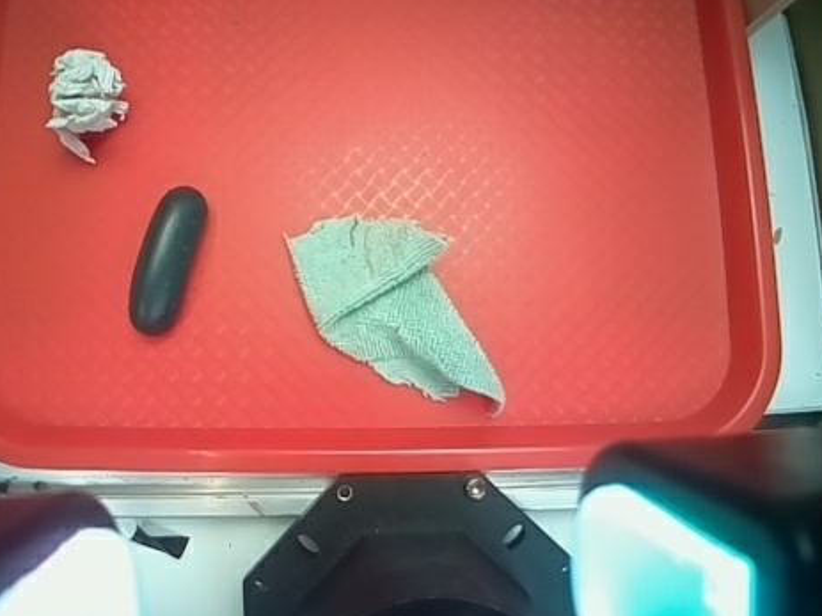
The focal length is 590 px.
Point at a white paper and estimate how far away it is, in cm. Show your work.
Position in the image: (86, 96)
Endpoints: (58, 136), (110, 59)
Span in pixels = √((110 - 58)² + (136 - 59)²) = 93 px
Real span ≈ 5.2 cm
Depth = focal length × real span / span in pixels = 590 × 5.2 / 93 = 33.0 cm
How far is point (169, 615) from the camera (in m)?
0.314
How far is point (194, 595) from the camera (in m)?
0.315
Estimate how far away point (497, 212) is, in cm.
33.5
